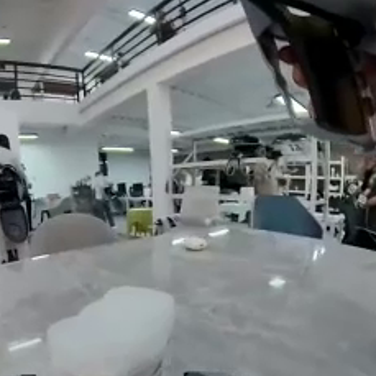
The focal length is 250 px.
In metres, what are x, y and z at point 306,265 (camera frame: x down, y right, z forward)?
(0.135, 0.231, 0.466)

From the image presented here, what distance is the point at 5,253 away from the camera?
7.421ft

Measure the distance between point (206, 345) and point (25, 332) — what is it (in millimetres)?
194

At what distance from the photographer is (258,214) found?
129.3cm

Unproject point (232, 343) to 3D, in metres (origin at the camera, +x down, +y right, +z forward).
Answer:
(0.144, 0.051, 0.214)

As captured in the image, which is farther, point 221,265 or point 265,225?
point 265,225

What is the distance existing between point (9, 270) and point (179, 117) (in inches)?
226.79

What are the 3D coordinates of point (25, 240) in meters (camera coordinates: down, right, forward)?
(0.538, -1.838, 2.383)

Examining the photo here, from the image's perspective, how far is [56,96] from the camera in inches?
202.10

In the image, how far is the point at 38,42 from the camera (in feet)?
20.45

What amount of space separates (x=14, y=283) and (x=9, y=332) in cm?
15.4

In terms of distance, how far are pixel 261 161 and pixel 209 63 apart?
4.555 ft

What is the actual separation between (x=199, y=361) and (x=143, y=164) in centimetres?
684.4

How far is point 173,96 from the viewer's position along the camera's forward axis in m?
4.72

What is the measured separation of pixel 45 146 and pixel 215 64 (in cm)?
417.4

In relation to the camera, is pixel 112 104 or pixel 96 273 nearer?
pixel 96 273

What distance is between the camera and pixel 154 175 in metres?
3.69

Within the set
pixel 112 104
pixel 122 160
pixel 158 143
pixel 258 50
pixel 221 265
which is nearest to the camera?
pixel 221 265

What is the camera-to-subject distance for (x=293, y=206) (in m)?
1.38

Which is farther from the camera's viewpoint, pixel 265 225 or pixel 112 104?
pixel 112 104

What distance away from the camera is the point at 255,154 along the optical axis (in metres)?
2.91

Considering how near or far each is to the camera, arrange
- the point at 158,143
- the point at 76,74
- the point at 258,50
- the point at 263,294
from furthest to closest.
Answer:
1. the point at 76,74
2. the point at 158,143
3. the point at 258,50
4. the point at 263,294

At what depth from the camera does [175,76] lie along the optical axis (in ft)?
11.32
